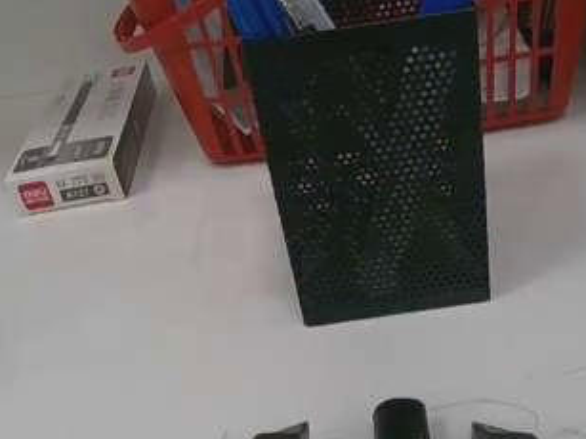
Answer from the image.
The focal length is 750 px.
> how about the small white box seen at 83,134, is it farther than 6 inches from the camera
Yep.
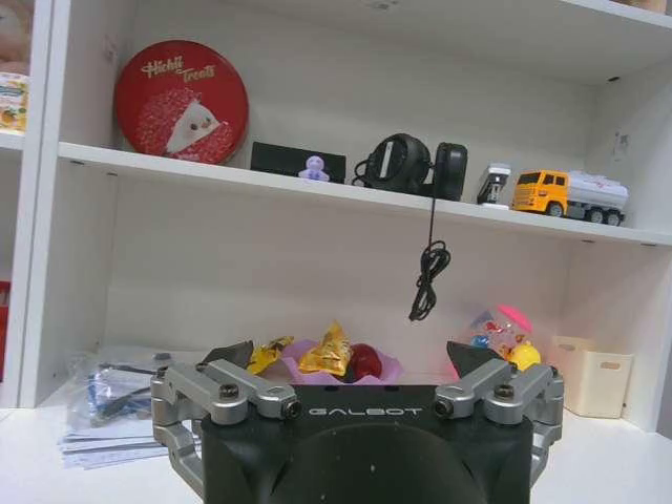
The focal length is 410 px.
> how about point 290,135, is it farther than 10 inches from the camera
Yep.
